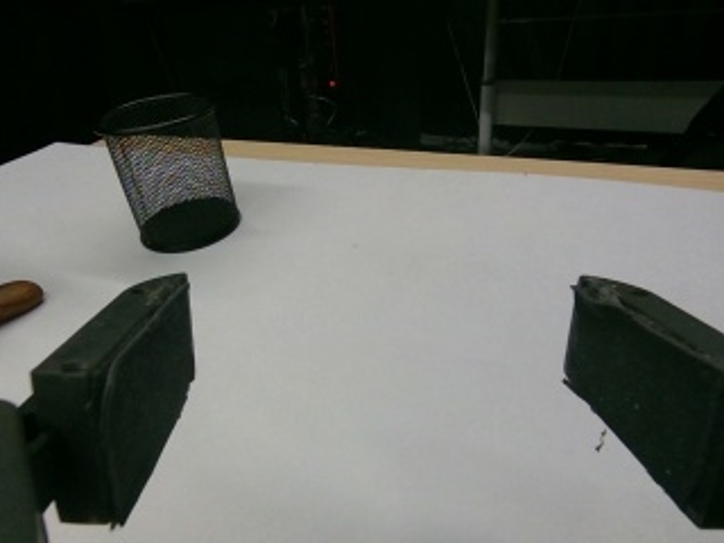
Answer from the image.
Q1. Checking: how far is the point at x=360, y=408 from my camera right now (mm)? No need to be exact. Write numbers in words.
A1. two hundred thirty-three millimetres

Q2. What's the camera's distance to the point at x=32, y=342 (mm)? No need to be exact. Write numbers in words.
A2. two hundred ninety-two millimetres

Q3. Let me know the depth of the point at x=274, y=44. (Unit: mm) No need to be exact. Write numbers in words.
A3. one thousand five hundred thirty-six millimetres

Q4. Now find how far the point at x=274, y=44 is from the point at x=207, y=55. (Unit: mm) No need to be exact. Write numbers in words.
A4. two hundred sixteen millimetres

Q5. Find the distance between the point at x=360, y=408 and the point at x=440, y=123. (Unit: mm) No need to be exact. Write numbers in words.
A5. one thousand nine hundred ninety-five millimetres

